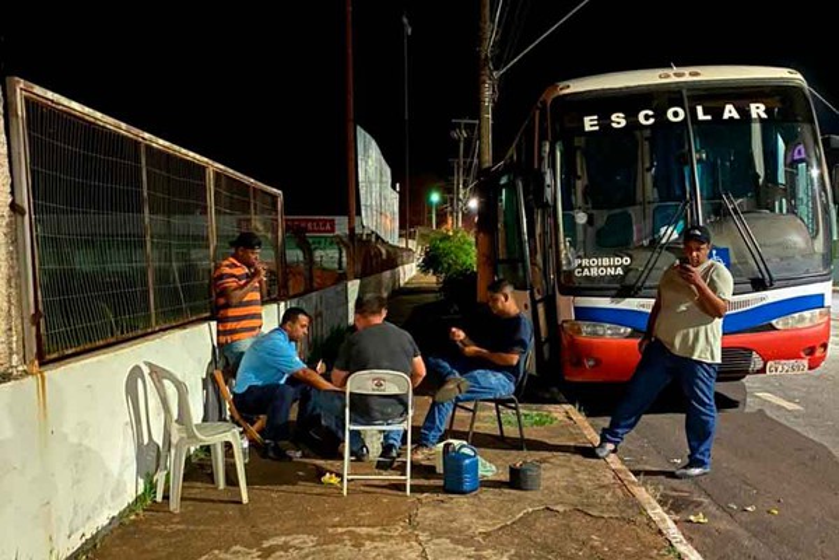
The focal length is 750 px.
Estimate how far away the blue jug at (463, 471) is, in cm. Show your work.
Opposite edges: (462, 443), (462, 494)
Actual size ≈ 33.6 cm
Size in pixels = 494 - 443 = 51 px
Depth = focal length * actual size / size in pixels = 750 * 33.6 / 51 = 494.1 cm
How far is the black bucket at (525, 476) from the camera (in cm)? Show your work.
Opposite edges: (508, 476), (541, 476)
Actual size ≈ 22.0 cm
Size in pixels = 541 - 508 = 33 px
Depth = focal length * actual size / size in pixels = 750 * 22.0 / 33 = 500.0 cm
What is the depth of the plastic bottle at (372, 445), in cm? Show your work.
Opposite edges: (371, 430), (371, 460)
Actual size ≈ 23.0 cm
Size in pixels = 460 - 430 = 30 px
Depth = focal length * actual size / size in pixels = 750 * 23.0 / 30 = 575.0 cm
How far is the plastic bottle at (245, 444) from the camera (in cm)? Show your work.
Opposite edges: (241, 429), (243, 462)
Actual size ≈ 24.3 cm
Size in pixels = sqrt((243 - 241)^2 + (462 - 429)^2) = 33 px
Depth = focal length * actual size / size in pixels = 750 * 24.3 / 33 = 552.3 cm
